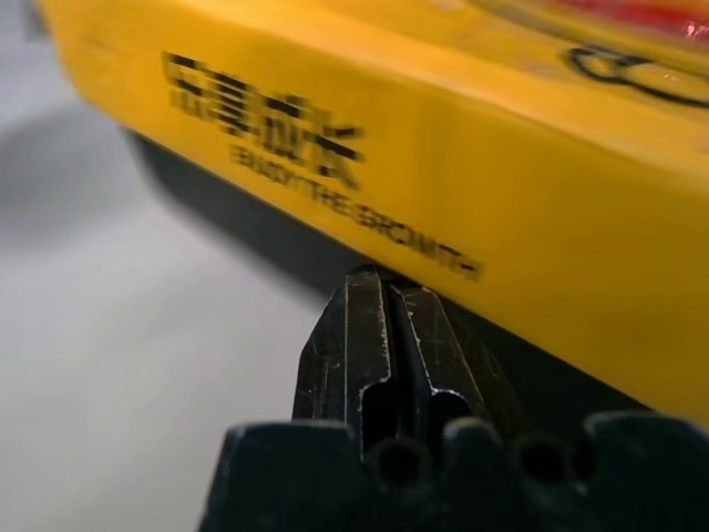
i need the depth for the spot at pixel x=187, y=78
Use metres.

About 0.095 metres.

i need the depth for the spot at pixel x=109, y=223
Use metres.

About 0.178 metres.

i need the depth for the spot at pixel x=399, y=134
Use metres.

About 0.072 metres.

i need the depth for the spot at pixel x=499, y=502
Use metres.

About 0.049 metres.

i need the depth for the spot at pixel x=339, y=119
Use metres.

About 0.077 metres.

